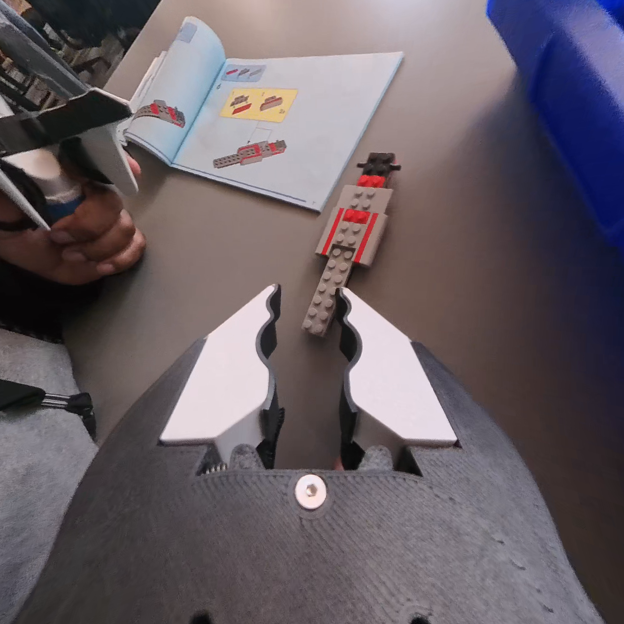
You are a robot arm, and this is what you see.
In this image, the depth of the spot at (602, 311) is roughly 11.2 centimetres.
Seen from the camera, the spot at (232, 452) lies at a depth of 6.0 centimetres.
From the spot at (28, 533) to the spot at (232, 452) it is 22.3 centimetres.
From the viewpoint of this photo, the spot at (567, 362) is 11.3 centimetres away.
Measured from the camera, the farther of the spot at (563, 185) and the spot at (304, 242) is the spot at (304, 242).
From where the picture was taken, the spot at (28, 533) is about 16.6 centimetres away.
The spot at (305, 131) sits 20.6 centimetres from the camera.
